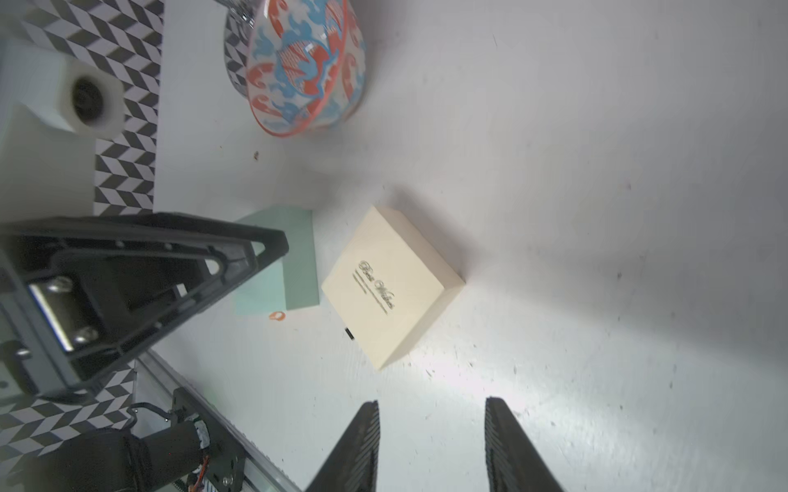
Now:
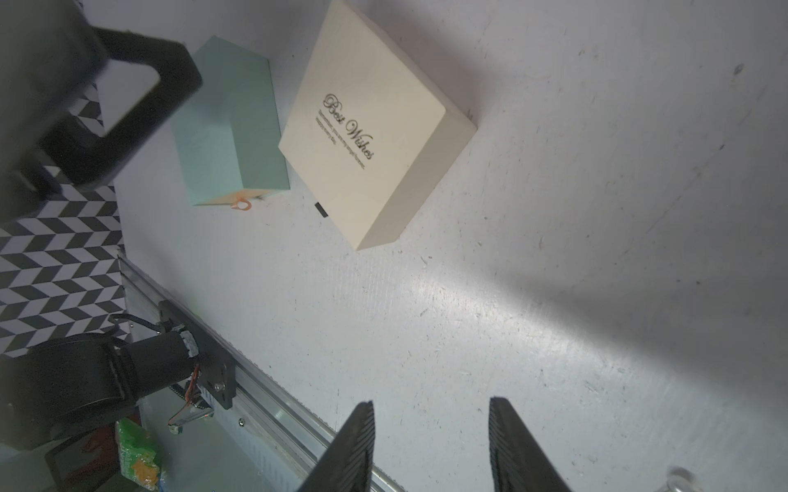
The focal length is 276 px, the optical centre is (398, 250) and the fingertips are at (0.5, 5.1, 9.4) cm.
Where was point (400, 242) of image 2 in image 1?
[409, 357]
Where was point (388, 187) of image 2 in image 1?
[405, 329]
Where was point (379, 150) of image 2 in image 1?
[398, 305]
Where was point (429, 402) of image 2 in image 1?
out of view
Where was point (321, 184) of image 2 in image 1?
[353, 318]
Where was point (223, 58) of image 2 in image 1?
[281, 216]
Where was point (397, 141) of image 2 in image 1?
[412, 300]
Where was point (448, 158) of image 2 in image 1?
[446, 304]
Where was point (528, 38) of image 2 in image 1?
[496, 233]
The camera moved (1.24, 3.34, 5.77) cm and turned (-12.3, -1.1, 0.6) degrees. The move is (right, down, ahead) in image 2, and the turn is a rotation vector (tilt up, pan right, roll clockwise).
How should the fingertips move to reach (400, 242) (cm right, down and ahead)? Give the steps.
Same point in image 1: (409, 357)
Lens distortion: small, but non-square pixels can throw off triangulation
Depth: about 16.4 cm
Right of the camera = (x - centre x) * depth / focal length = (400 - 398) * 16.4 / 276 = 0.1 cm
Down from the camera = (y - centre y) * depth / focal length = (242 - 250) * 16.4 / 276 = -0.5 cm
Offset = (right, down, depth) - fingertips = (0.1, -0.5, 16.4) - (0.5, 5.1, 9.4) = (-0.4, -5.6, 7.0) cm
Is that point where the fingertips would close? no
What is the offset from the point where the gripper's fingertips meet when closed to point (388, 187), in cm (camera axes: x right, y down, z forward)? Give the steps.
Same point in image 1: (405, 329)
Lens distortion: small, but non-square pixels can throw off triangulation
Depth: about 12.6 cm
Right of the camera: about -0.4 cm
Down from the camera: about -2.7 cm
Offset = (right, down, depth) - fingertips = (-0.4, -2.7, 12.6) - (0.5, 5.1, 9.4) = (-0.9, -7.8, 3.2) cm
Is that point where the fingertips would close? no
